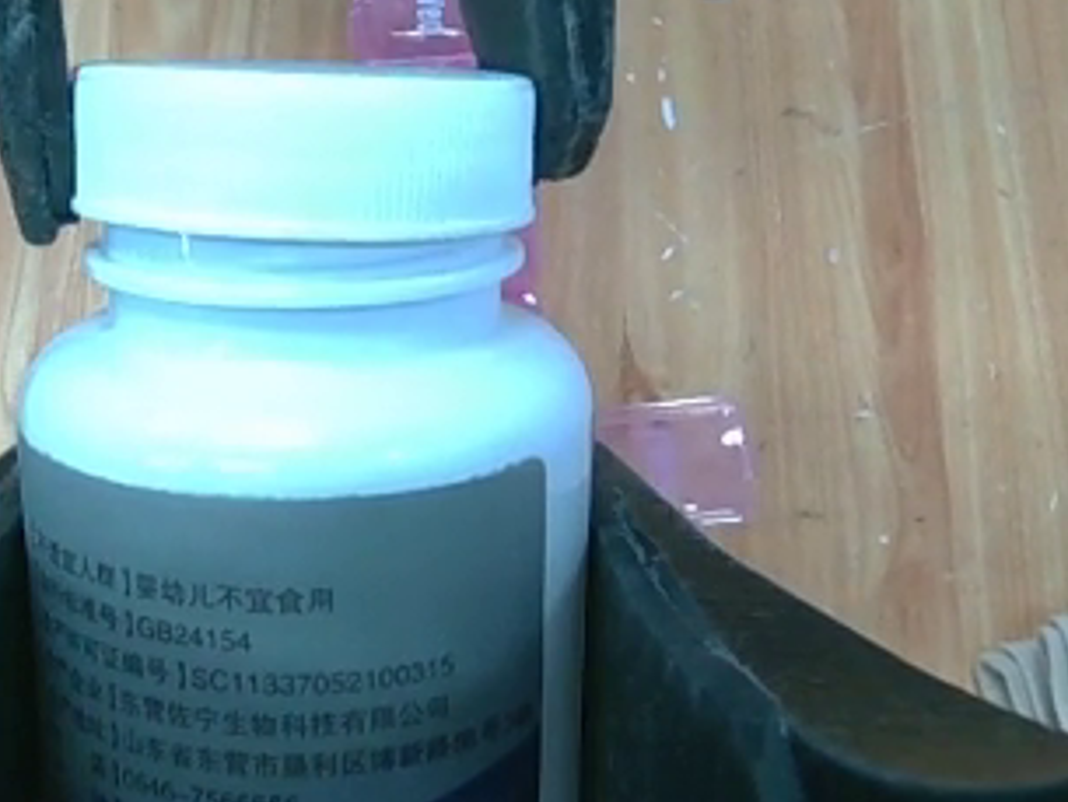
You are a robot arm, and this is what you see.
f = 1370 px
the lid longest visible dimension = 1.4 inches
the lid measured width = 0.5 inches
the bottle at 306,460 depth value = 3.9 inches
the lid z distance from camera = 4.1 inches
